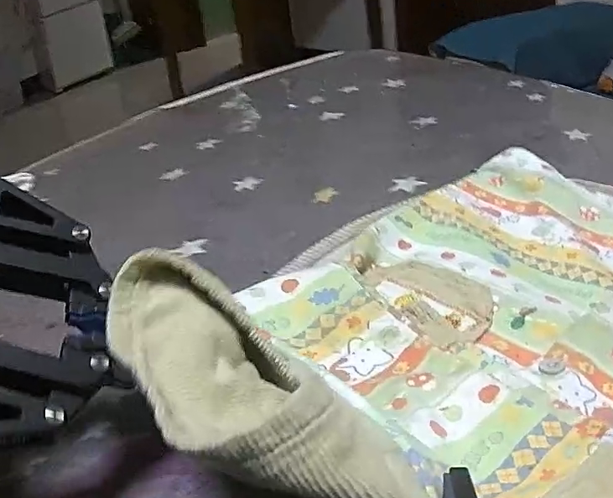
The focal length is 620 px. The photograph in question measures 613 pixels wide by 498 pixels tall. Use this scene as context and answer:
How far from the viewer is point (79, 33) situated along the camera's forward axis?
169.93 inches

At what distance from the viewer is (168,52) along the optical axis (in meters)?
3.201

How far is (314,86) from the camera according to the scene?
726 millimetres

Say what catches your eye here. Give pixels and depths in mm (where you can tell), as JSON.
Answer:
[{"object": "ribbed pale-green cuffed sleeve", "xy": [269, 389]}, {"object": "grey star-printed table cover", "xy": [335, 139], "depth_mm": 559}]

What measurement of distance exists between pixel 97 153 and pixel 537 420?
1.846 ft

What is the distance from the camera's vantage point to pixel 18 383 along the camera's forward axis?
20.5 centimetres

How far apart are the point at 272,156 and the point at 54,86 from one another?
173.44 inches

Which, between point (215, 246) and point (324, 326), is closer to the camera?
point (324, 326)

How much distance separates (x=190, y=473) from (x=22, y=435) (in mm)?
83

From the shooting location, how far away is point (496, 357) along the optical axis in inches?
10.72

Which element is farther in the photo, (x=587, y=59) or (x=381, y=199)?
(x=587, y=59)

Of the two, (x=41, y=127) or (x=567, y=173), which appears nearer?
(x=567, y=173)

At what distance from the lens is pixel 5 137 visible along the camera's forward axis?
369.0cm

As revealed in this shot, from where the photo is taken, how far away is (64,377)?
21.3 cm

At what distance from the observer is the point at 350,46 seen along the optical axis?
3110 millimetres

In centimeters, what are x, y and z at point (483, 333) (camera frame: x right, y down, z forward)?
(8.6, 4.1, 29.5)

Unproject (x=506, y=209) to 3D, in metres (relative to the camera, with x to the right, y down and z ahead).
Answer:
(0.130, -0.028, 0.395)

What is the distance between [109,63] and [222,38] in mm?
902
